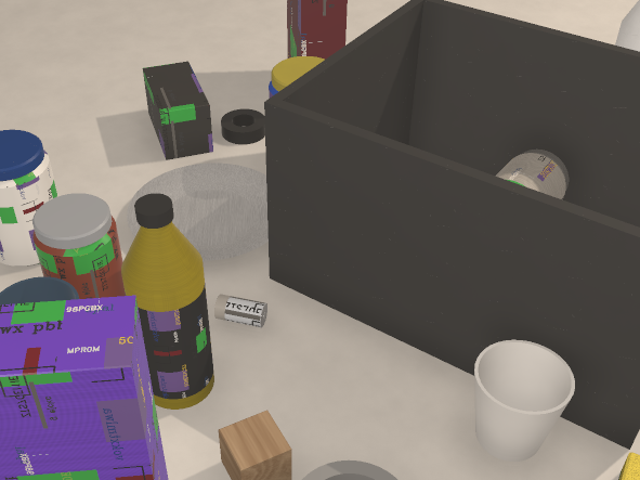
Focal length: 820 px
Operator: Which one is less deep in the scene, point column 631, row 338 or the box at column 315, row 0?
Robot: point column 631, row 338
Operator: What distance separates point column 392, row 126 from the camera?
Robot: 39.5 inches
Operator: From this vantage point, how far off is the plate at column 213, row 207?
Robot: 39.1 inches
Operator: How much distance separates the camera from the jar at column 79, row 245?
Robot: 30.6 inches
